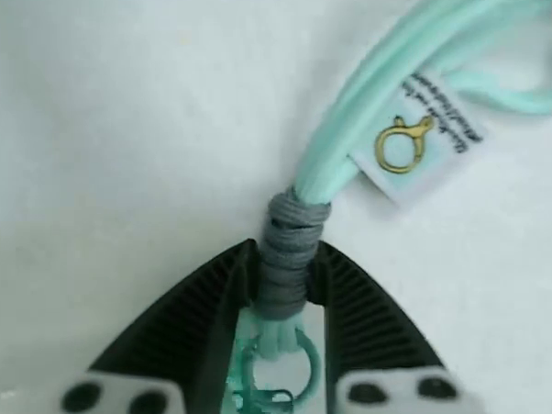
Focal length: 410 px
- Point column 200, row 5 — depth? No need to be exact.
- 13 centimetres
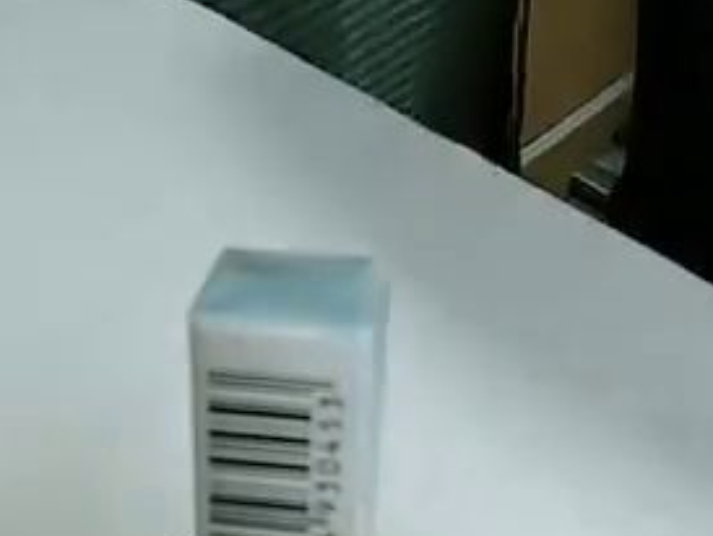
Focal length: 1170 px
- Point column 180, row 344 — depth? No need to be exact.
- 48 centimetres
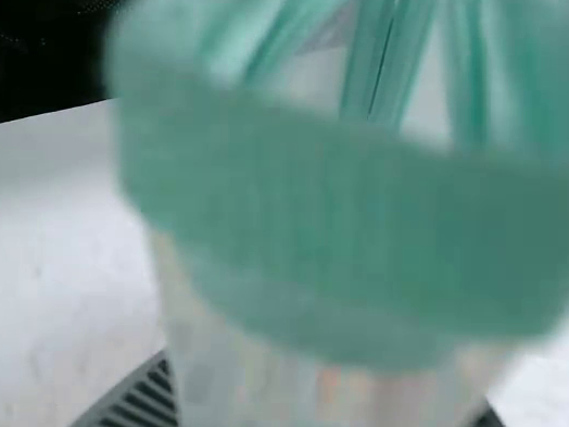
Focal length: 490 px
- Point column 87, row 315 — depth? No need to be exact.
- 27 centimetres
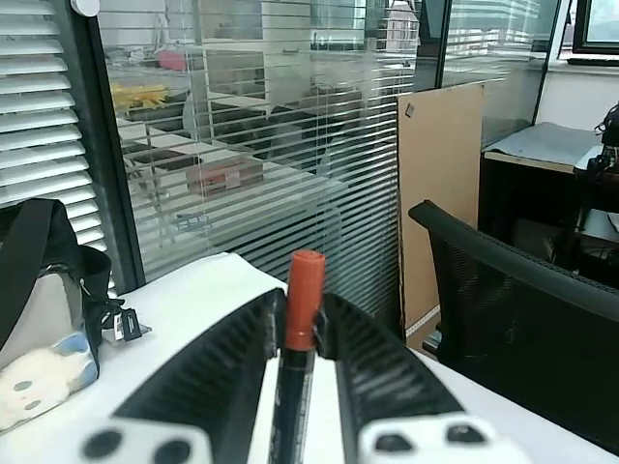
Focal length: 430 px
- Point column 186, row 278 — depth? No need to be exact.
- 75 centimetres
